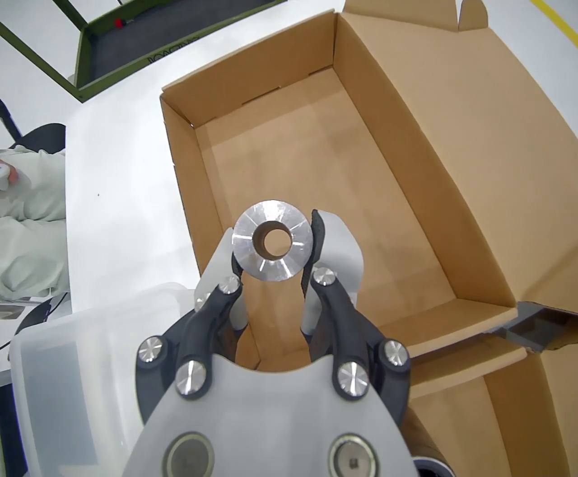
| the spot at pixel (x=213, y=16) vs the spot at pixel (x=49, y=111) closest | The spot at pixel (x=213, y=16). |
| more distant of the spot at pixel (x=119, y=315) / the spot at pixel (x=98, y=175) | The spot at pixel (x=98, y=175). |
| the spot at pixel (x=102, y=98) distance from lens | 35.5 centimeters. |
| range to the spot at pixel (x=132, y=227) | 28.9 centimeters. |
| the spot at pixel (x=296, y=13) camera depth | 31.3 centimeters. |
